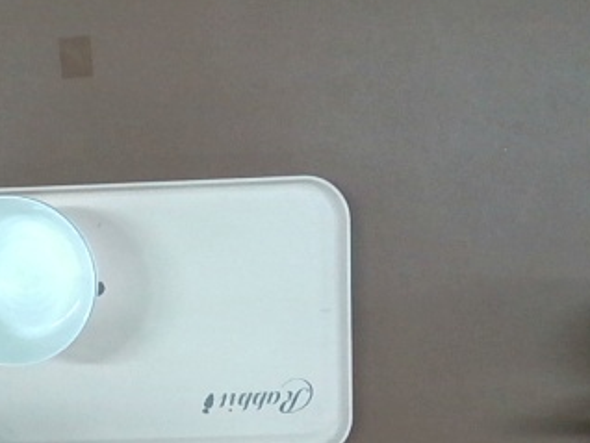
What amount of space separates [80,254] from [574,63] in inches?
15.34

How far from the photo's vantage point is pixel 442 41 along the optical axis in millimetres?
564

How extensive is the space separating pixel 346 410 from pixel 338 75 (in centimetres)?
25.7

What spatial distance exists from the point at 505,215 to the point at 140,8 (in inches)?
12.42

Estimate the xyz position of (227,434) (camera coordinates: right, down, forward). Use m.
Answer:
(-0.053, 0.169, 0.554)

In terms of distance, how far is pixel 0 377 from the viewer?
1.753 feet

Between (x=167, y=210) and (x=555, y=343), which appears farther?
(x=555, y=343)

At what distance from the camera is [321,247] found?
0.558 m

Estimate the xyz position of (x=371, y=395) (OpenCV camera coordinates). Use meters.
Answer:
(0.060, 0.138, 0.567)

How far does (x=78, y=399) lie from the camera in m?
0.541

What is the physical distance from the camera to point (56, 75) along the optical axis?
1.752 ft

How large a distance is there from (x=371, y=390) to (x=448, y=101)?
0.227 m

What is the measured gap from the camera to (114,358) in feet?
1.784

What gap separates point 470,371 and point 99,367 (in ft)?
0.957

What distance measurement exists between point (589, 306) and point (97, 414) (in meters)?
0.393

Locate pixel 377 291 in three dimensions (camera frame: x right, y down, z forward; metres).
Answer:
(0.062, 0.056, 0.565)

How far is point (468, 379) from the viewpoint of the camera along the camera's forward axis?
0.575 metres

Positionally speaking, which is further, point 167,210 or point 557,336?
point 557,336

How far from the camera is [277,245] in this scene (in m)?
0.554

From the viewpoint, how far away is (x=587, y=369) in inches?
23.03
